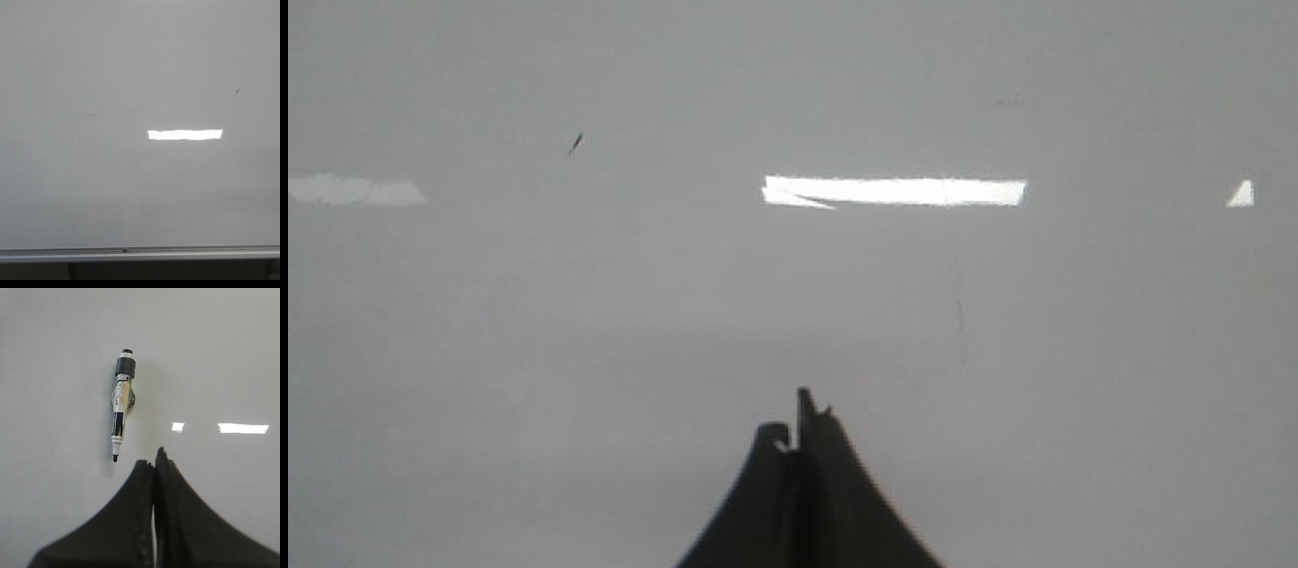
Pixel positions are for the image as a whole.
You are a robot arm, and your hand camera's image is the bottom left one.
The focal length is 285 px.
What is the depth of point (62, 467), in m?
0.361
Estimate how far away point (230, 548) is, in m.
0.061
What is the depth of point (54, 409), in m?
0.370
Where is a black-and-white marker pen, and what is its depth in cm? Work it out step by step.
Pixel: (122, 404)
Edges: (122, 440), (124, 349)
Apparent size = √((124 - 122)² + (440 - 349)²) = 91 px
Real size ≈ 10.6 cm
Depth = focal length × real size / apparent size = 285 × 10.6 / 91 = 33.2 cm
